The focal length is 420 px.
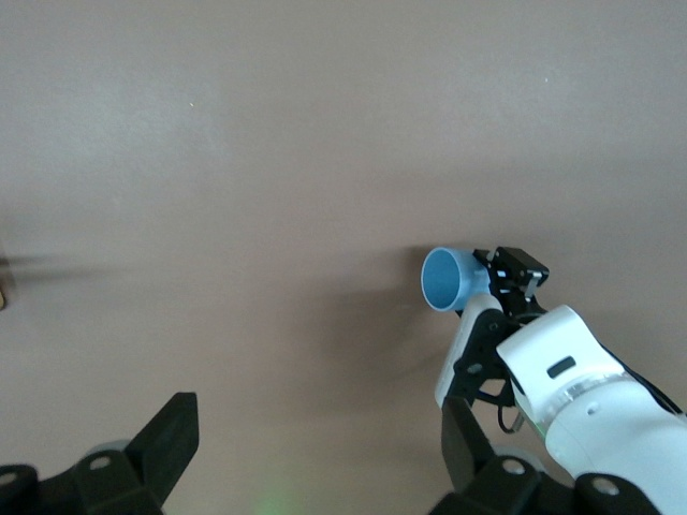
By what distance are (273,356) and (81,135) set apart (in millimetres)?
361

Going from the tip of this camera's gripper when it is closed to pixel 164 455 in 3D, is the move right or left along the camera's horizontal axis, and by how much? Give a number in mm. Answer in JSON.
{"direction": "left", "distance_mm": 45}

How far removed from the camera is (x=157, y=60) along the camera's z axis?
465 millimetres

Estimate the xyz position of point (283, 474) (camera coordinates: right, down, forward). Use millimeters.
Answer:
(-97, 327, 636)

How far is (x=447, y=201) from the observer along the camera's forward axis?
1.782ft

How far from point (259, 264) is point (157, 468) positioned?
428 millimetres

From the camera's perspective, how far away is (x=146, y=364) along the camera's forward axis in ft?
1.85

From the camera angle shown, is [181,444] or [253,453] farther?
[253,453]

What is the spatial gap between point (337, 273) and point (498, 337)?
23.3 centimetres

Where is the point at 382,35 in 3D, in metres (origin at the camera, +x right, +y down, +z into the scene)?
(0.042, -0.264, 0.481)

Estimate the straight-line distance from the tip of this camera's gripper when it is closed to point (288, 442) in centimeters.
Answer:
50.7

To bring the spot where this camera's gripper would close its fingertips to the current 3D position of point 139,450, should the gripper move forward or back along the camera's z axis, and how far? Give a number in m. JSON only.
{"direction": "back", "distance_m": 0.048}

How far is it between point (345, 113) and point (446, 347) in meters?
0.35

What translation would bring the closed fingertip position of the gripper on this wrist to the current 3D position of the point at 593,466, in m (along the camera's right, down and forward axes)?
(0.187, 0.085, 0.132)

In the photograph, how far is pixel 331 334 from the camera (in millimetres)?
579

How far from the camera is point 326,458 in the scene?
0.64 meters

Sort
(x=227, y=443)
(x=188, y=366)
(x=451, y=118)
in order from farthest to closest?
(x=227, y=443), (x=188, y=366), (x=451, y=118)

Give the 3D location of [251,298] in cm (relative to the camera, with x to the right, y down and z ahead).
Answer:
(-12.7, 4.9, 55.4)

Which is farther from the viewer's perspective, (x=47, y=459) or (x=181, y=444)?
(x=47, y=459)

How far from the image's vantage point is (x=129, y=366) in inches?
22.17

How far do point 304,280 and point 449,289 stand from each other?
0.19m

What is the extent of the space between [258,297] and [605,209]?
0.49 metres

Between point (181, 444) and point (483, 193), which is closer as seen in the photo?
point (181, 444)

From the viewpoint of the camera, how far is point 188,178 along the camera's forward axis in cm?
50.4

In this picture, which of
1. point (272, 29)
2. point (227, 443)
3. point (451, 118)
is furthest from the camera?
point (227, 443)

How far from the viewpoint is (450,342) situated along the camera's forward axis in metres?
0.60

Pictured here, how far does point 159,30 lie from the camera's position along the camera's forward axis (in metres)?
0.46
